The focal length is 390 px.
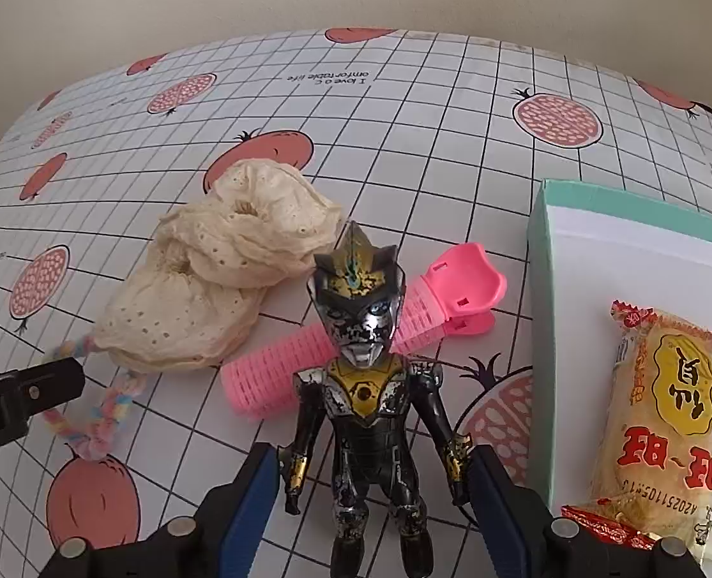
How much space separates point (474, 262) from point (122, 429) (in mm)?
171

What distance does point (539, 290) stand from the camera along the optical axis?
14.6cm

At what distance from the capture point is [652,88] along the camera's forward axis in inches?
9.81

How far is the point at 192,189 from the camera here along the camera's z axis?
0.766ft

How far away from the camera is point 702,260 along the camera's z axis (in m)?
0.15

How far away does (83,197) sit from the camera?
26.3 cm

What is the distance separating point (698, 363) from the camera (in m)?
0.10

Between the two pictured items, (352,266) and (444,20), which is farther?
(444,20)

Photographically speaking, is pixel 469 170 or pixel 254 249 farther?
pixel 469 170

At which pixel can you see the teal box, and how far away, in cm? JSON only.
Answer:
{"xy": [543, 293], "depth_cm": 13.8}

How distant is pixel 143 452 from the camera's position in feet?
0.48

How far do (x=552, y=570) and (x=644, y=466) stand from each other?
0.05 m

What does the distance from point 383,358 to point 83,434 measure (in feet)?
0.51

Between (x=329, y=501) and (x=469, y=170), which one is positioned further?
(x=469, y=170)

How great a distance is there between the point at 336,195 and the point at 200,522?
172 mm

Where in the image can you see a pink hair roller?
(297, 362)

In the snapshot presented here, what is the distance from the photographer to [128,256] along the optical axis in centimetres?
21.2

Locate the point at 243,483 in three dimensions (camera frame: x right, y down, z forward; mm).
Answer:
(-28, 47, 86)

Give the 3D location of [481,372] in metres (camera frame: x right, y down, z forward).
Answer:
(0.050, 0.032, 0.147)

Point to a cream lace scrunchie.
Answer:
(221, 293)

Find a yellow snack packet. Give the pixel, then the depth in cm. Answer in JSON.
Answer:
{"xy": [662, 407], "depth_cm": 9.3}
